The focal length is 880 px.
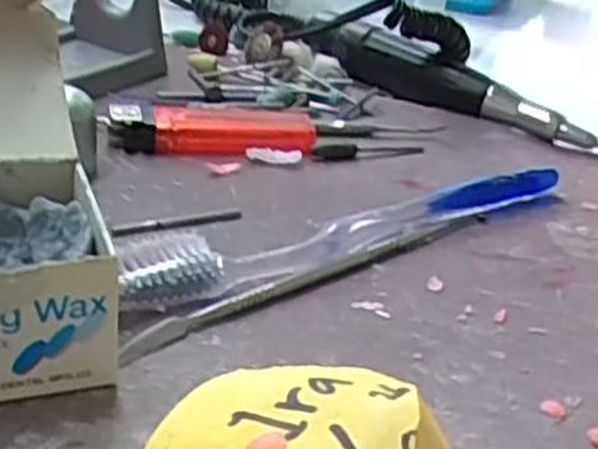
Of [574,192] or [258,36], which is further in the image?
[258,36]

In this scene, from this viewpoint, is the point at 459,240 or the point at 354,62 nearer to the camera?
the point at 459,240

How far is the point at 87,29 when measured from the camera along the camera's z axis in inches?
16.77

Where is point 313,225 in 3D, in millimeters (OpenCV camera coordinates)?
(5, 0, 295)

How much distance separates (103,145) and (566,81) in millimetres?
743

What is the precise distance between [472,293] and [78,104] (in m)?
0.147

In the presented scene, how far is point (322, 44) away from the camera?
0.435 m

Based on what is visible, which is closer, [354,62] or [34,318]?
[34,318]

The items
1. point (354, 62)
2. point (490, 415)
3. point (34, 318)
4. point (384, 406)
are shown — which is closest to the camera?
point (384, 406)

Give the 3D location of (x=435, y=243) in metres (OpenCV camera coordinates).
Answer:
(0.045, 0.006, 0.294)

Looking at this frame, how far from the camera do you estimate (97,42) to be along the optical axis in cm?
42.4

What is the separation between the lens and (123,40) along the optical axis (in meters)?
0.417

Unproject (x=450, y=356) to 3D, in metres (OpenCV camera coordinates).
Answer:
(0.041, 0.035, 0.237)

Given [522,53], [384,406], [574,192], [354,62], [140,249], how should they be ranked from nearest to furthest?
[384,406], [140,249], [574,192], [354,62], [522,53]

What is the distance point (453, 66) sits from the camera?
1.362ft

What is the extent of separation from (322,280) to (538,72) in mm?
734

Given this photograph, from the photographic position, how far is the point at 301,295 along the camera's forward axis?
254 mm

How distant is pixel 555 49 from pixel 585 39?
0.098ft

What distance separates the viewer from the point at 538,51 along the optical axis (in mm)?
874

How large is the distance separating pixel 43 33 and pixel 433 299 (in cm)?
13.7

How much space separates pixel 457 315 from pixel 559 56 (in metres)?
0.711

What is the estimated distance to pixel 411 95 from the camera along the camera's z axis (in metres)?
0.425

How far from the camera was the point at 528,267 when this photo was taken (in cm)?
28.7
